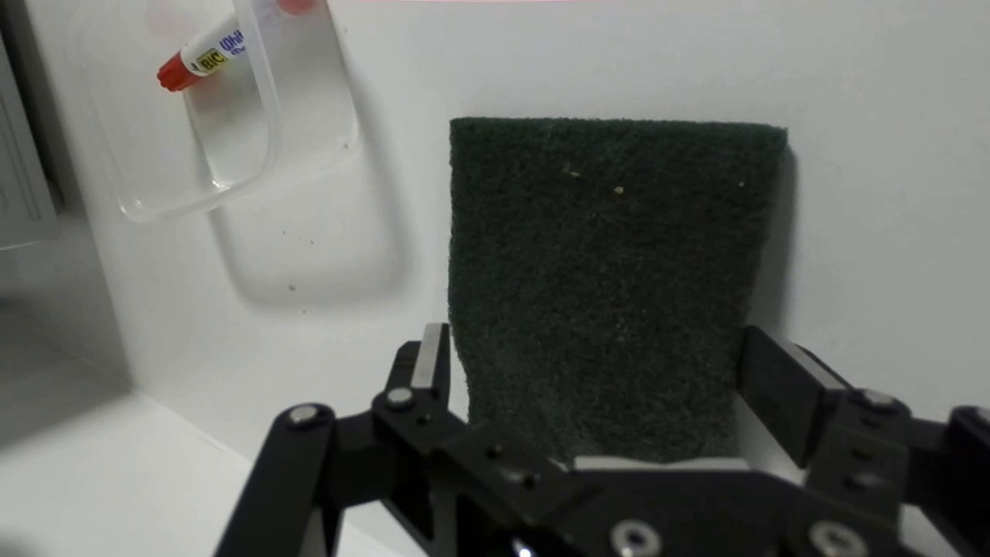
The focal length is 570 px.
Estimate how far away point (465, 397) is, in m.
0.28
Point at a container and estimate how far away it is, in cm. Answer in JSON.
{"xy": [228, 138], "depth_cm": 33.2}
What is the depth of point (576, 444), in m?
0.23
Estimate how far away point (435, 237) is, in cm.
26.2
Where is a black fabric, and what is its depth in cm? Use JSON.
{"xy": [613, 210], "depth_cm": 19.1}
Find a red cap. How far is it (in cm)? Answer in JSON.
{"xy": [176, 78], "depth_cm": 31.9}
